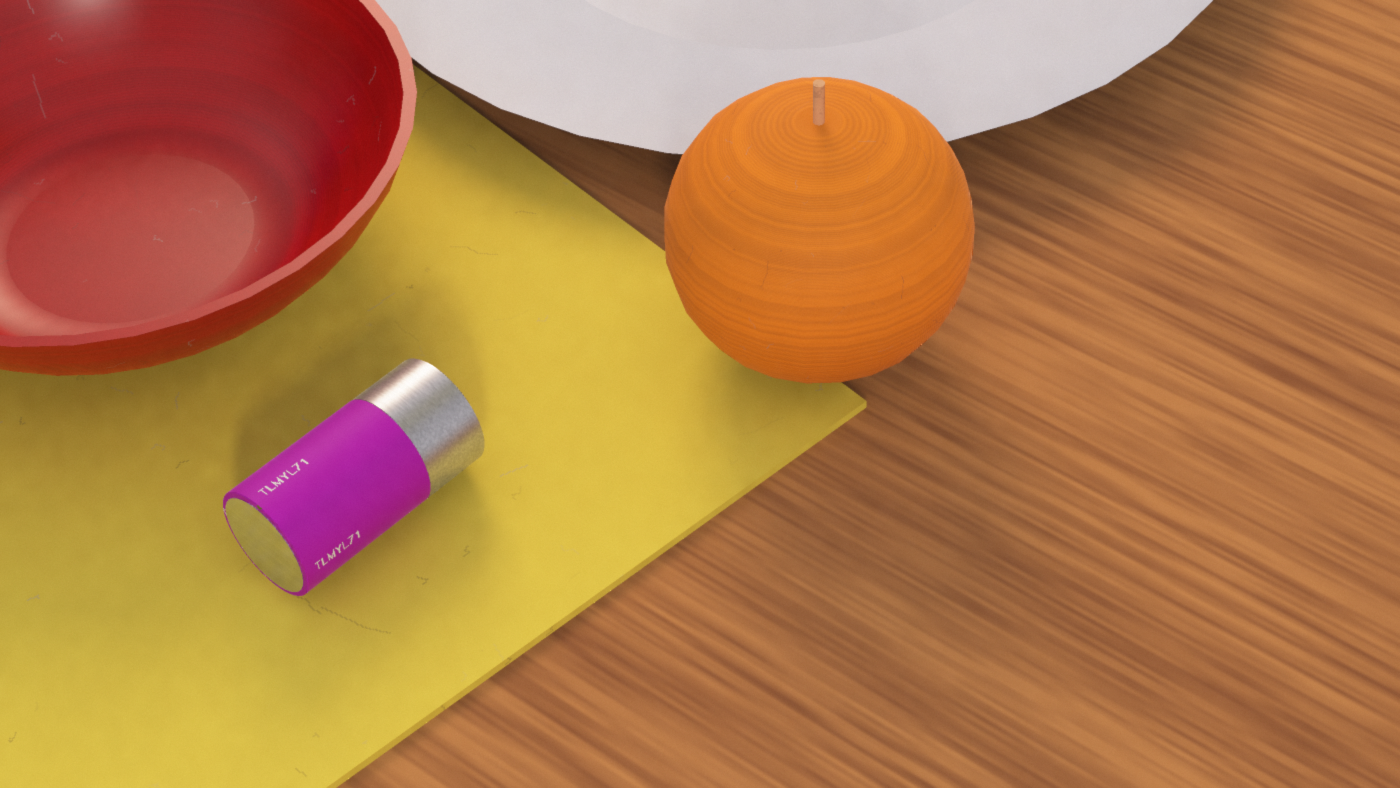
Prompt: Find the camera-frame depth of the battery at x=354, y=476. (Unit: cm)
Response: 50 cm

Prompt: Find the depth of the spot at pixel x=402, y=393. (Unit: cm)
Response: 51 cm

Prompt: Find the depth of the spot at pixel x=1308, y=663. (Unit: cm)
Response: 49 cm

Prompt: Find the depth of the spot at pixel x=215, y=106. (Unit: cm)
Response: 60 cm

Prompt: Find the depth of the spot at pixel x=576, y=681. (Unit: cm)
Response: 49 cm

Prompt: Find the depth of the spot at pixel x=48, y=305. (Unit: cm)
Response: 56 cm

